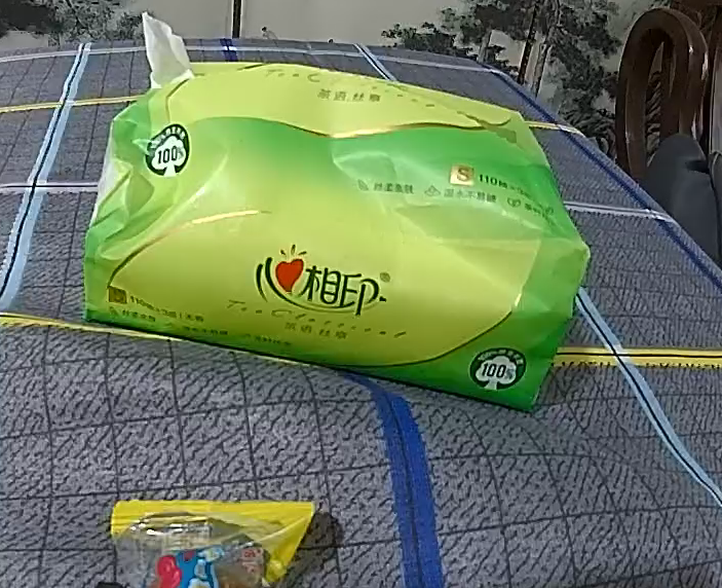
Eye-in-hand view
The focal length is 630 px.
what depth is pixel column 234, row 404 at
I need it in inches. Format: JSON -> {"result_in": 6.1}
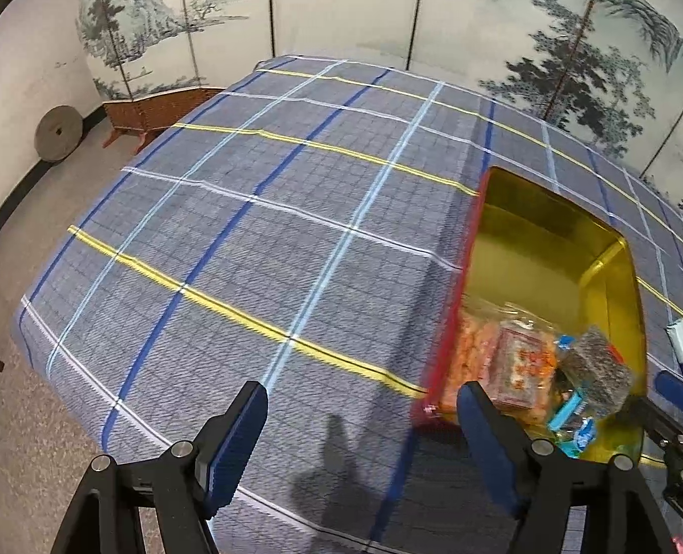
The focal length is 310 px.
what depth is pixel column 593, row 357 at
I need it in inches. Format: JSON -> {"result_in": 5.9}
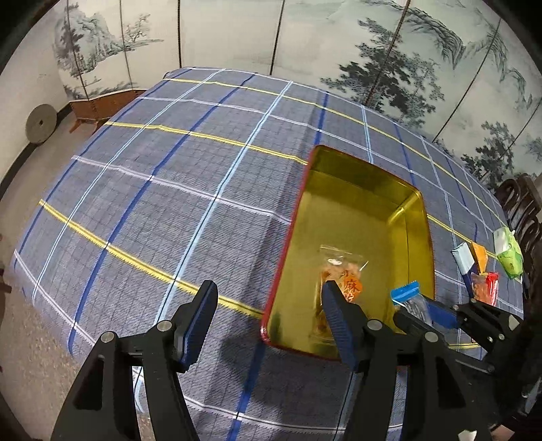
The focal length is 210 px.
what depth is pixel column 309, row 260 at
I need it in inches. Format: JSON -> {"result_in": 8.8}
